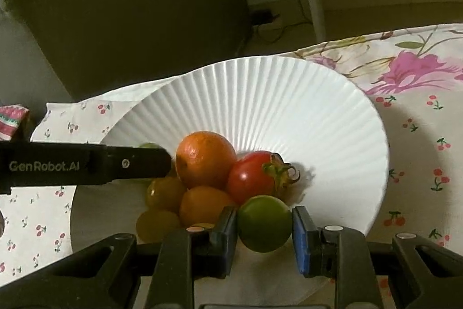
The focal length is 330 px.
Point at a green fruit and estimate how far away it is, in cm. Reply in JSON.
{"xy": [264, 223], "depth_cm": 13.7}
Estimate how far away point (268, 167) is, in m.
0.189
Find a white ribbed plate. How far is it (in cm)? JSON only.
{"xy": [297, 108], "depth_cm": 23.6}
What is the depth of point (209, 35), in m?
0.758
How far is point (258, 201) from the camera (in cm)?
14.1
